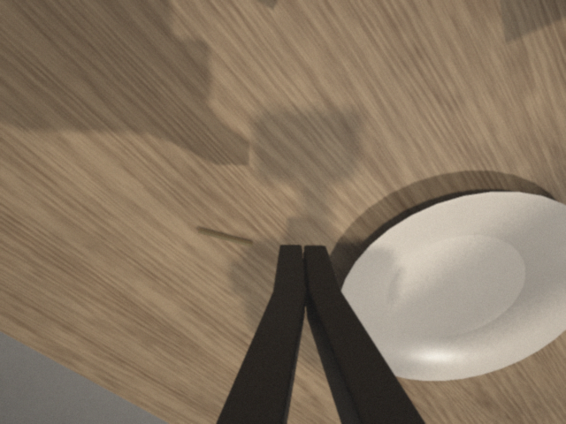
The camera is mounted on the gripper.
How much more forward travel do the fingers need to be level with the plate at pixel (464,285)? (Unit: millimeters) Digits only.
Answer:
61
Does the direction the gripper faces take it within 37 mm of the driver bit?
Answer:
No
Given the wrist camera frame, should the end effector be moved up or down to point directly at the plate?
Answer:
down
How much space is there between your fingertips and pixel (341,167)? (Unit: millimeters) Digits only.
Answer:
68
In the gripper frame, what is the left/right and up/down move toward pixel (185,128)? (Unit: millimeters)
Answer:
left by 56 and up by 36
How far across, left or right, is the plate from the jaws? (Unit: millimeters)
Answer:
right by 109
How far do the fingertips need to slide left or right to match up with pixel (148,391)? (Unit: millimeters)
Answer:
left by 118
